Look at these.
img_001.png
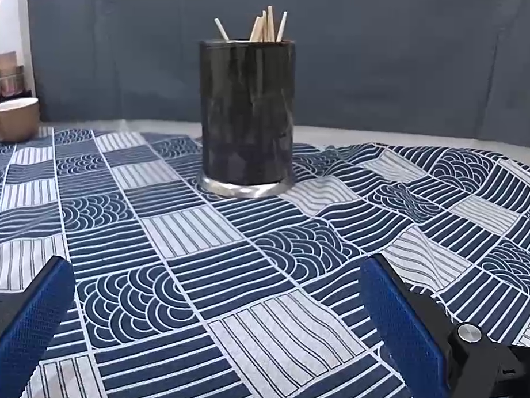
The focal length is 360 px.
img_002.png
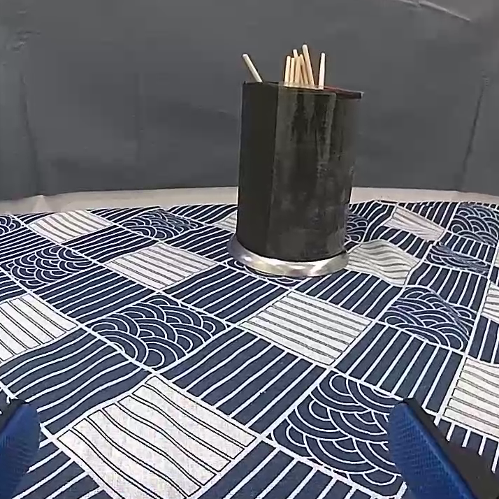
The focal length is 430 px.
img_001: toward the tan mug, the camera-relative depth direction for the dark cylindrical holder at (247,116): farther
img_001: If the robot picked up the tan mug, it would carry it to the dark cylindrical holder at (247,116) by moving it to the right in the frame.
